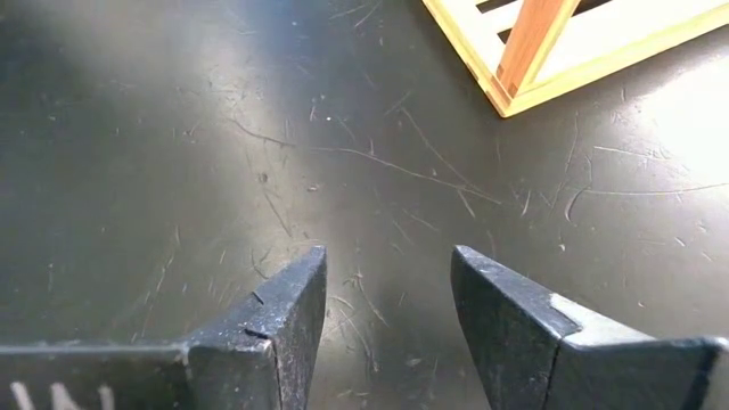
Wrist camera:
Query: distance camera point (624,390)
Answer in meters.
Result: The camera is 0.047 m from point (624,390).
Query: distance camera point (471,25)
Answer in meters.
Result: The camera is 0.220 m from point (471,25).
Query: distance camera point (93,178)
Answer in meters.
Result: The camera is 0.221 m from point (93,178).
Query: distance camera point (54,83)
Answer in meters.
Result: The camera is 0.250 m from point (54,83).
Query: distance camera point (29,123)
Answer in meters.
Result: The camera is 0.240 m from point (29,123).
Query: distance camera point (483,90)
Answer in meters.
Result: The camera is 0.219 m from point (483,90).
